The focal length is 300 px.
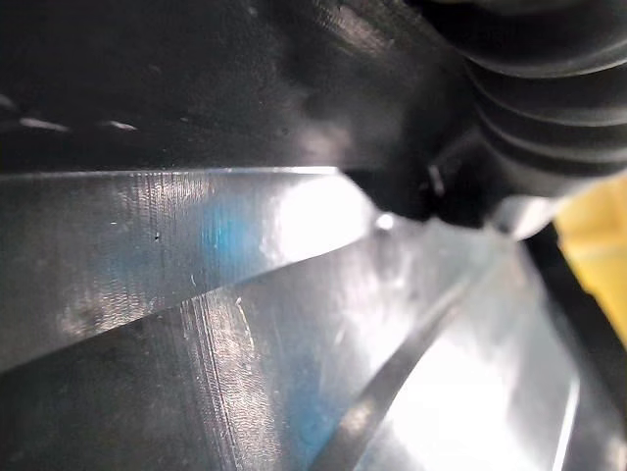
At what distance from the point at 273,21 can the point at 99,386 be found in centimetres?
7.9

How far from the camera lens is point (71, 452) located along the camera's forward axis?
62mm

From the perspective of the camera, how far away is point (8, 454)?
44 mm

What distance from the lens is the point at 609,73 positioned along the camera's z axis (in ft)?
0.211

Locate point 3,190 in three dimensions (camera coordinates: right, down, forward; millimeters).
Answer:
(-53, -9, 49)

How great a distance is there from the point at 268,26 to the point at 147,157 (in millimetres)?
38

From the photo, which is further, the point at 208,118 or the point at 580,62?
the point at 208,118

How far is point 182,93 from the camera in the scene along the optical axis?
0.205ft

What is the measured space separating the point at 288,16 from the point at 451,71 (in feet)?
0.129

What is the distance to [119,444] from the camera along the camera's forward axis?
6.6 centimetres

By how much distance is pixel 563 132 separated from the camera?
0.064 m

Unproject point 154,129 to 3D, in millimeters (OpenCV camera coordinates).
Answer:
(-33, -23, 59)

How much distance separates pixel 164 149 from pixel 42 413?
0.169 ft

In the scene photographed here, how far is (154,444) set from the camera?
0.068m

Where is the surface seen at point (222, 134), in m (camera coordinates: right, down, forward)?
(-0.024, -0.026, 0.071)

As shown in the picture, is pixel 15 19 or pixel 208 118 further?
pixel 208 118

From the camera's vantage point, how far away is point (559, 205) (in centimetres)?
8.2

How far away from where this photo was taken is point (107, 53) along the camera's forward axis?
0.164 feet

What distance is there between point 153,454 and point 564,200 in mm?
119
